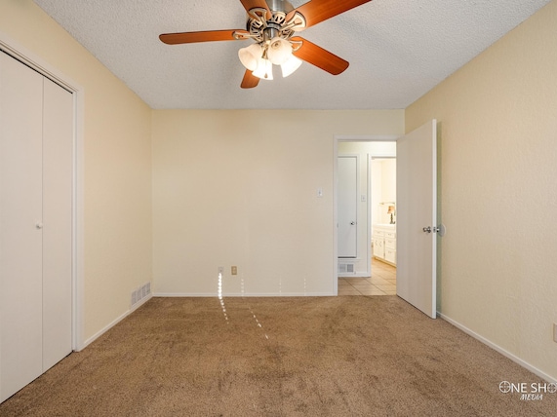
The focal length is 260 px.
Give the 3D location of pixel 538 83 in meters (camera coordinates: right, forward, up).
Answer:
(1.71, 1.80, 0.83)

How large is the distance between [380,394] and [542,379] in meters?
1.09

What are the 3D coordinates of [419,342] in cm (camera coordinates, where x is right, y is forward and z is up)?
(117, 221, -111)

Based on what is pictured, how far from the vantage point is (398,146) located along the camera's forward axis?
338cm

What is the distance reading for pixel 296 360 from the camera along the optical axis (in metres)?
1.88

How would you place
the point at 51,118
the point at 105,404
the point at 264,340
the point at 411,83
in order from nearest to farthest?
the point at 105,404 → the point at 51,118 → the point at 264,340 → the point at 411,83

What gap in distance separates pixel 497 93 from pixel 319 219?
2023 millimetres

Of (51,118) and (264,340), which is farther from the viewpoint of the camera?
(264,340)

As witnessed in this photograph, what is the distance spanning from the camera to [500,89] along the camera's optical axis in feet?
6.80

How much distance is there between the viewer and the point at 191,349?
6.53ft

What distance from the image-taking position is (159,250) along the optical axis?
3240 mm

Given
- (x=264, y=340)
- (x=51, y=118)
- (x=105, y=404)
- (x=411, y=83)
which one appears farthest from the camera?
(x=411, y=83)

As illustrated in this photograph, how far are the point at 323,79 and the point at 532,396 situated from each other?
9.09 ft

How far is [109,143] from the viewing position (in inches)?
91.8

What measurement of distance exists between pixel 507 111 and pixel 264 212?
7.98 ft

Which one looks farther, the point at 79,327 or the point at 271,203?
the point at 271,203

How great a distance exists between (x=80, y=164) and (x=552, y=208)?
3.30 metres

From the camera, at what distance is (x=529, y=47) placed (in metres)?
1.85

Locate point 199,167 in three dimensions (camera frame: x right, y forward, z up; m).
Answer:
(-1.03, 3.28, 0.54)

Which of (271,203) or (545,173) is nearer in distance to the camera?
(545,173)

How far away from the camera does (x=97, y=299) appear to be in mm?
2143

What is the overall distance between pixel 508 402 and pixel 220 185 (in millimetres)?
3050

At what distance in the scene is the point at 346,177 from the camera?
4.51 meters
